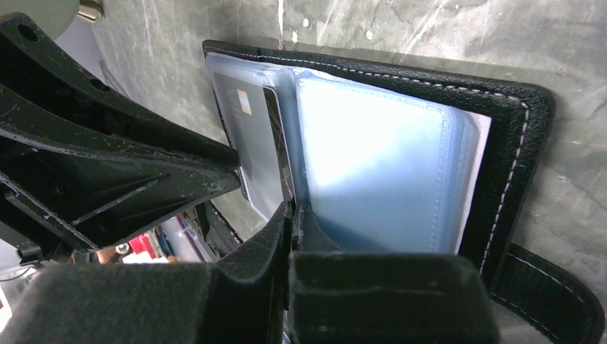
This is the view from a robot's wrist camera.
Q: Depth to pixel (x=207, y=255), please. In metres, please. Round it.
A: 0.42 metres.
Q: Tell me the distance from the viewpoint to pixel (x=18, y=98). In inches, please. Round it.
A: 5 inches.
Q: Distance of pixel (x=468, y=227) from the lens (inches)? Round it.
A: 3 inches.
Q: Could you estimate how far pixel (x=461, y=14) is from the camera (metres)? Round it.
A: 0.07 metres.
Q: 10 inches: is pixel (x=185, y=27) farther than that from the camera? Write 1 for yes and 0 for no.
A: 0
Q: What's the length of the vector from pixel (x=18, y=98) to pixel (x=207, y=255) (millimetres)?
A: 332 millimetres.
